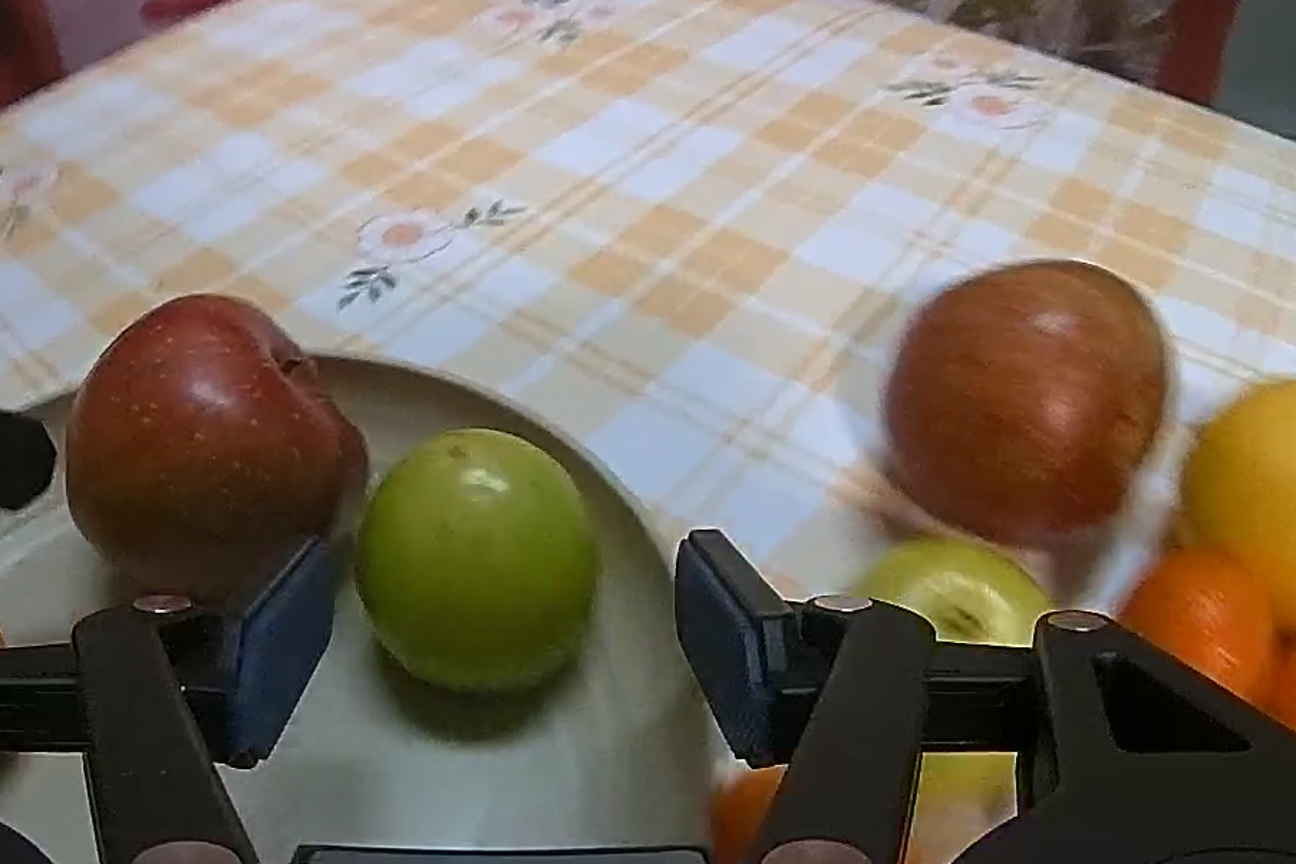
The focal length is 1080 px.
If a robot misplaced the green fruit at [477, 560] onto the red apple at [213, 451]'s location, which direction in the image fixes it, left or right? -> Right.
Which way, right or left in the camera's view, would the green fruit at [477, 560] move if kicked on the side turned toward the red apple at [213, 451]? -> Right.
